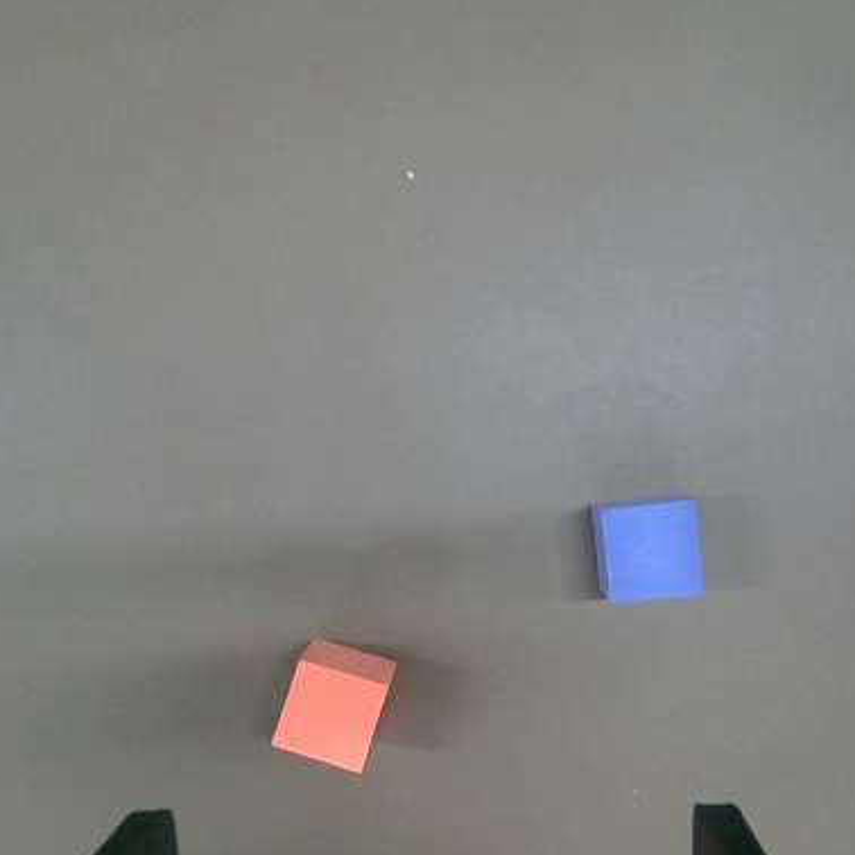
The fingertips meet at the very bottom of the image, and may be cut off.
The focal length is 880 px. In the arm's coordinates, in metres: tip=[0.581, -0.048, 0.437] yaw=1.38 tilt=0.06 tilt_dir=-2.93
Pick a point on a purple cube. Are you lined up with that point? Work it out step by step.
Purple cube: at (650, 548)
Where the gripper would land: (488, 551)
Offset right in the image ≈ 0.101 m
Offset up in the image ≈ 0.007 m
Image right, in the arm's axes = (cos(yaw), sin(yaw)) = (cos(1.38), sin(1.38)) = (0.190, 0.982)
Image up, in the arm's axes = (-sin(yaw), cos(yaw)) = (-0.982, 0.190)
Move = offset right × image right + offset up × image up = 0.101 × (0.190, 0.982) + 0.007 × (-0.982, 0.190) = (0.012, 0.101) m
New position = tip + move = (0.581, -0.048) + (0.012, 0.101) = (0.593, 0.053) m
Distance to move = √(0.012² + 0.101²) = 0.102 m
Lined up (within 0.02 m)? 0.102 ≥ 0.02, so no
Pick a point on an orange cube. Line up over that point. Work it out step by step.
Orange cube: at (335, 709)
Where the gripper would land: (488, 551)
Offset right in the image ≈ -0.096 m
Offset up in the image ≈ -0.091 m
Image right, in the arm's axes = (cos(yaw), sin(yaw)) = (cos(1.38), sin(1.38)) = (0.190, 0.982)
Image up, in the arm's axes = (-sin(yaw), cos(yaw)) = (-0.982, 0.190)
Move = offset right × image right + offset up × image up = -0.096 × (0.190, 0.982) + (-0.091) × (-0.982, 0.190) = (0.071, -0.112) m
New position = tip + move = (0.581, -0.048) + (0.071, -0.112) = (0.652, -0.160) m
Distance to move = √(0.071² + (-0.112)²) = 0.133 m
Lined up already (within 0.02 m)? 0.133 ≥ 0.02, so no
